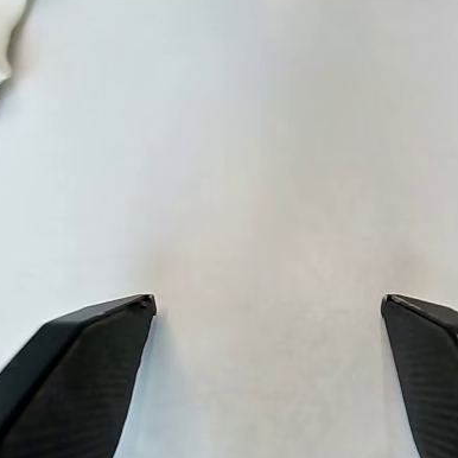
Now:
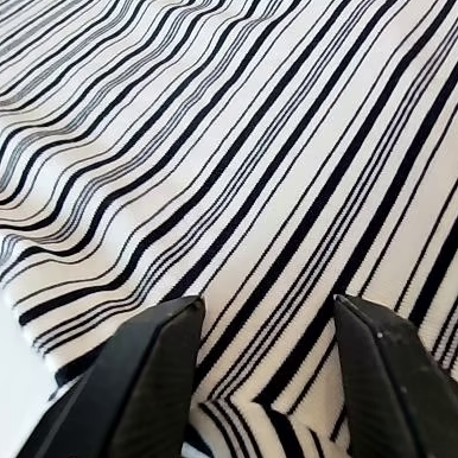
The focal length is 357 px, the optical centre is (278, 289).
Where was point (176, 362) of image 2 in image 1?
on the gripper
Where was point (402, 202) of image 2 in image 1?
moved
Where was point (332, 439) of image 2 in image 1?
moved
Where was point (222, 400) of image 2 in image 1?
moved
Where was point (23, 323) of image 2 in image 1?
out of view
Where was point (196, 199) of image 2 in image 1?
moved
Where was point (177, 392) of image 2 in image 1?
on the gripper
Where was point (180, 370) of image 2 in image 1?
on the gripper
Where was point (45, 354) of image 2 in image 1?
out of view
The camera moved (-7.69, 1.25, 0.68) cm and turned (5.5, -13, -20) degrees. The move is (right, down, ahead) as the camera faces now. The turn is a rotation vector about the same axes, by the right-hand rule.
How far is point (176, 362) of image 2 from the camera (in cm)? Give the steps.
Same point in image 1: it moves with the camera, so can't triangulate
Depth by eye ≈ 7.5 cm
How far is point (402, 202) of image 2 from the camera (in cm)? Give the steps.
Same point in image 1: it moved, so can't triangulate
Depth by eye ≈ 11.6 cm
